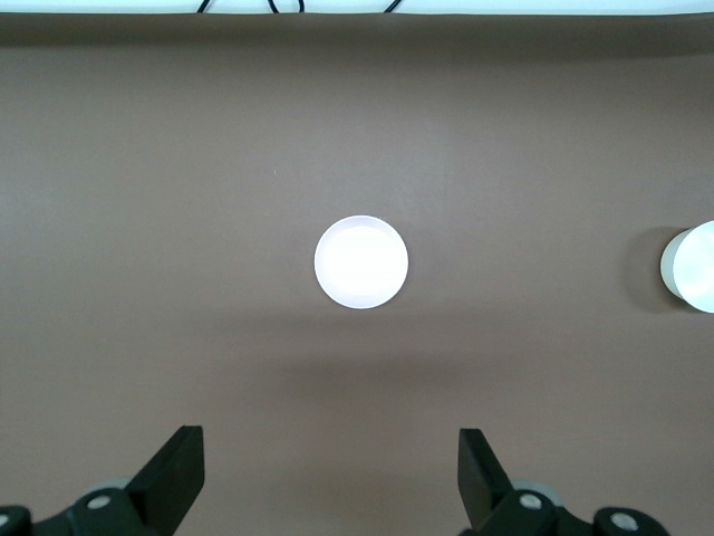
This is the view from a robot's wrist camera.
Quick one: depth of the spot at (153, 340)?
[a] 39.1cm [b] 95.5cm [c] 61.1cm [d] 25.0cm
c
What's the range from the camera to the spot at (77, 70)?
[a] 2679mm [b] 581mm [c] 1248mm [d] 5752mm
b
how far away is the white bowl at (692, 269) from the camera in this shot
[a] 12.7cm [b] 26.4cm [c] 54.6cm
c
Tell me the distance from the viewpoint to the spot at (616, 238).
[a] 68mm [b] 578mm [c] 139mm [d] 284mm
b
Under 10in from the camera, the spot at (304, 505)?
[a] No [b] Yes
a
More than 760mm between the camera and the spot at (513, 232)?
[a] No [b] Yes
a
